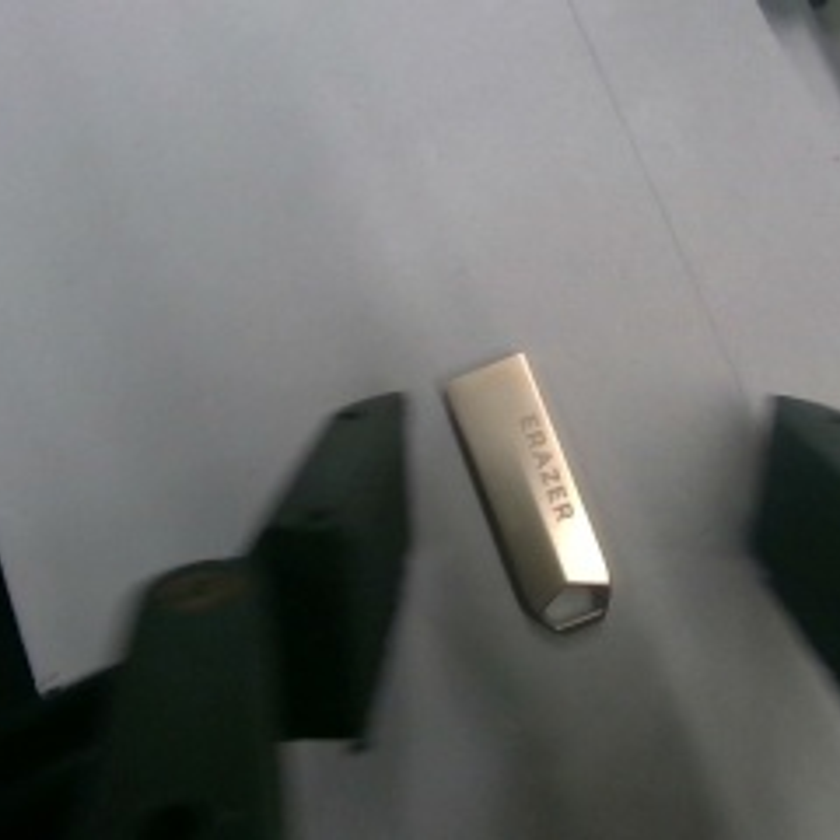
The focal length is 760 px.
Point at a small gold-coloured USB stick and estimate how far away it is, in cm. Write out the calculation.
Location: (530, 488)
Opposite edges: (481, 370), (580, 628)
Span in the image = √((580 − 481)² + (628 − 370)²) = 276 px
Real span ≈ 3.9 cm
Distance from the camera = focal length × real span / span in the image = 760 × 3.9 / 276 = 10.7 cm
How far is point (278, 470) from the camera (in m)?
0.109
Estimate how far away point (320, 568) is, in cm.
6.8
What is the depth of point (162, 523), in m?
0.109
